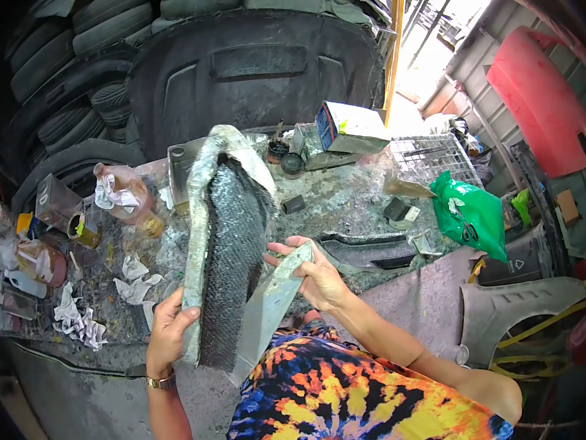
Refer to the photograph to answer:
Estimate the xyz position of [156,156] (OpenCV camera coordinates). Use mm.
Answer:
(-969, -451, 1335)

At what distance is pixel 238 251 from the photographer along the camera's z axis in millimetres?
318

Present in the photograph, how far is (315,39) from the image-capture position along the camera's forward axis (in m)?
1.081

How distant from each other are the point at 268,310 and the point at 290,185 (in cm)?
52.9

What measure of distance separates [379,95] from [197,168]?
189.0cm

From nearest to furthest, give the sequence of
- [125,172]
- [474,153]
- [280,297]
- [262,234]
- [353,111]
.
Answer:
[262,234] < [280,297] < [125,172] < [353,111] < [474,153]

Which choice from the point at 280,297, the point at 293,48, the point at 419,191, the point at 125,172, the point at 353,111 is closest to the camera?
the point at 280,297

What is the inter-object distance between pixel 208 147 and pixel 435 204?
95.7 centimetres

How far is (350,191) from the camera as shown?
0.844m

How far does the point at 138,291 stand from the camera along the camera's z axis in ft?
1.901

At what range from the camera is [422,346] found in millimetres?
326

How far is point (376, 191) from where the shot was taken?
85.2 centimetres

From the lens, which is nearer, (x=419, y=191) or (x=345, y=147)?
(x=345, y=147)

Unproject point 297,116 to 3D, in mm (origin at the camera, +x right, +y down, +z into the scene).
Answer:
(30, -768, 1544)

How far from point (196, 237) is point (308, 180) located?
2.038ft

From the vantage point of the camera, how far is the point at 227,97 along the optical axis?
1.309 m

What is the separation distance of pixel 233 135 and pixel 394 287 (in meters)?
1.609

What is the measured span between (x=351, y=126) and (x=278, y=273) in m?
0.536

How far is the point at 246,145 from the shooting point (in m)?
0.325

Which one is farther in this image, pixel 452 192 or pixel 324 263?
pixel 452 192

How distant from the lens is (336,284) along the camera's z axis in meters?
0.331

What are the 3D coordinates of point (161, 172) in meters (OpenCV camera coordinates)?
(-0.526, -0.193, 0.772)
